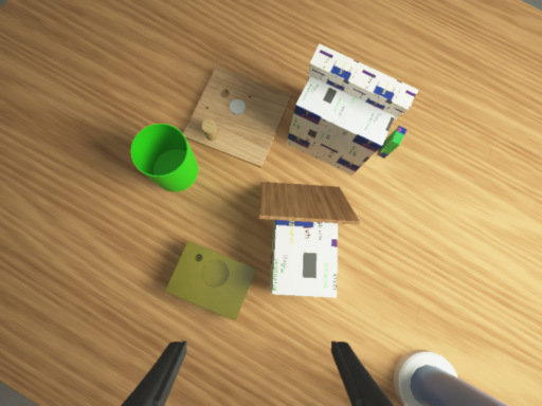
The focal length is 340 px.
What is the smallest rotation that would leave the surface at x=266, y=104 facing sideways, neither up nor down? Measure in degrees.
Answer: 90 degrees.
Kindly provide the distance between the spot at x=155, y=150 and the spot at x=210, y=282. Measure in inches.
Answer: 8.7 in.
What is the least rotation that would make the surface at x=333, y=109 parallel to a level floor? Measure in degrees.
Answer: 0 degrees.
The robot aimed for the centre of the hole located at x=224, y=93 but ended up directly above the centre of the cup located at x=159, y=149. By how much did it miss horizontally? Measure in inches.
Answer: 6.1 in.
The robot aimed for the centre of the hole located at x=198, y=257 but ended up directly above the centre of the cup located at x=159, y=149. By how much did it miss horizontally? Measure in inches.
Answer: 5.9 in.
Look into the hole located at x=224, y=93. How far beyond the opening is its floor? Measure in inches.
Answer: 0.3 in.
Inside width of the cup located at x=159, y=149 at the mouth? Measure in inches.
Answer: 2.9 in.
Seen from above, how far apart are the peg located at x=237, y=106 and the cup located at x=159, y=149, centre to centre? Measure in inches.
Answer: 5.7 in.
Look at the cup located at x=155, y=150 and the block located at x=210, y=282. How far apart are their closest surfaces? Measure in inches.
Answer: 3.3 in.
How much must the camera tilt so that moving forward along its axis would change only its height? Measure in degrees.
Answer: 12 degrees.
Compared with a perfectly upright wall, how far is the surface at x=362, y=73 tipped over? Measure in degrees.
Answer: 76 degrees.
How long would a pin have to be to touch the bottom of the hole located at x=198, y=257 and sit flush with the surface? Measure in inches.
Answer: 0.4 in.
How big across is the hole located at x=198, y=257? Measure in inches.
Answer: 0.4 in.
